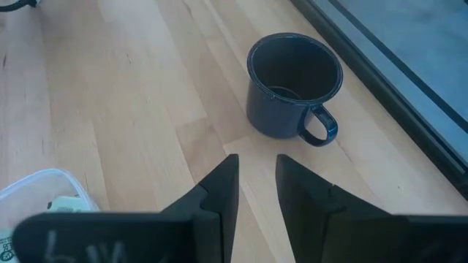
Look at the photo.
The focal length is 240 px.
how far do I still have to push forward to be even with the black mug @ (293,65)
[A] 0.121 metres
[B] 0.037 metres
[C] 0.219 metres
[D] 0.067 metres
Answer:
C
How far left or right should I steer the arm to line up with the black mug @ (293,65)?
[A] left 0.064 metres
[B] right 0.064 metres
Answer:
B
